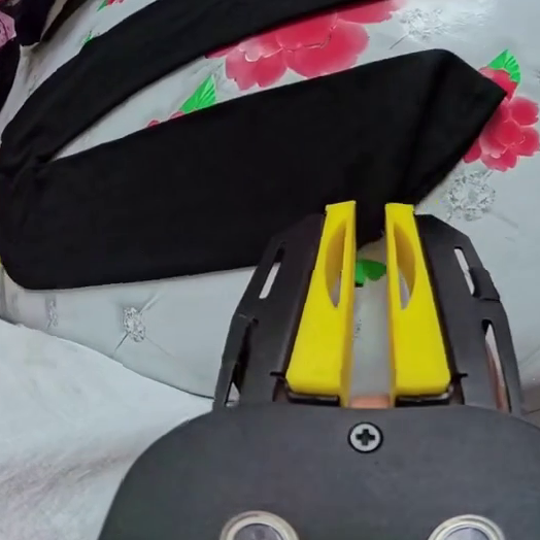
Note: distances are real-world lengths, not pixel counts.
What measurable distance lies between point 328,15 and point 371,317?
25.3cm

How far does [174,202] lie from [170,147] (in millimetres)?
54

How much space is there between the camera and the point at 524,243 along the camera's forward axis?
0.138 metres

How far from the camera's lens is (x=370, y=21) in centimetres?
16.8

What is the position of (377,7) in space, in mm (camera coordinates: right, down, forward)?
(77, -217, 163)

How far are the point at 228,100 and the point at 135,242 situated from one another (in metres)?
0.162

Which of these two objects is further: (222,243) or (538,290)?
(222,243)

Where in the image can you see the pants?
(240, 162)

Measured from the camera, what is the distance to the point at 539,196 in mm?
130

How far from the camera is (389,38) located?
16.3 cm

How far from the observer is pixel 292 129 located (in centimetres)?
20.1

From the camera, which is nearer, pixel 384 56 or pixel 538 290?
pixel 538 290

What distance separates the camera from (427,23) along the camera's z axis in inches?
5.80

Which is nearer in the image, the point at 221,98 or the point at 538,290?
the point at 538,290

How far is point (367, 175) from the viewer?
0.570 ft

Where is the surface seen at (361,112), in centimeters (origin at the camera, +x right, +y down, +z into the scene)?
(6.0, -11.0, 17.5)

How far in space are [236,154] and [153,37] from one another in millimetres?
229

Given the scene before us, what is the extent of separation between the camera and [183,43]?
25.2cm
